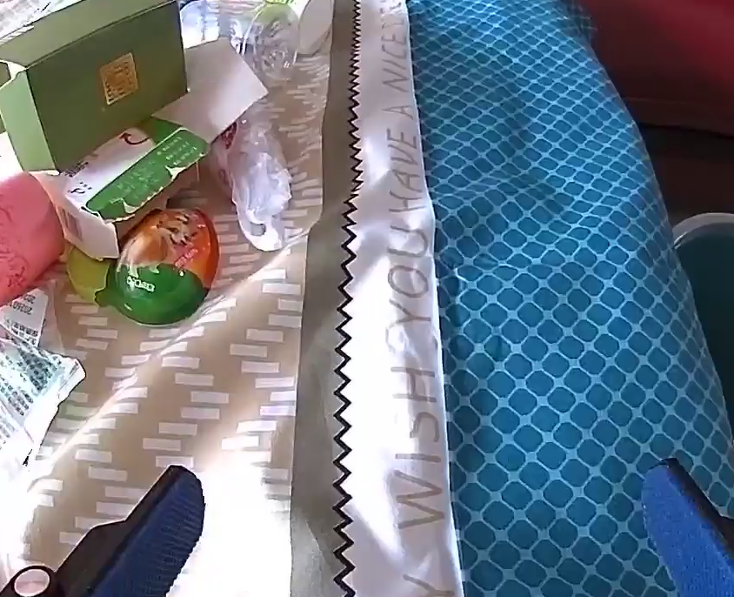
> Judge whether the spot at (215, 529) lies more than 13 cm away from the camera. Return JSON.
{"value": true}
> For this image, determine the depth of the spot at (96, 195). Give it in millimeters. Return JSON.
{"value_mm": 231}
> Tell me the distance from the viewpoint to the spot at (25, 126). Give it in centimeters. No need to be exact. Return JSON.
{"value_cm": 21}
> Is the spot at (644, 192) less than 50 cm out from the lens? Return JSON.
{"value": true}
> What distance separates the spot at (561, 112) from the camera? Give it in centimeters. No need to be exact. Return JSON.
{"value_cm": 32}
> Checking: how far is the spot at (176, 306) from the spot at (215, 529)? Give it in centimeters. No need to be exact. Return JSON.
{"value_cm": 10}
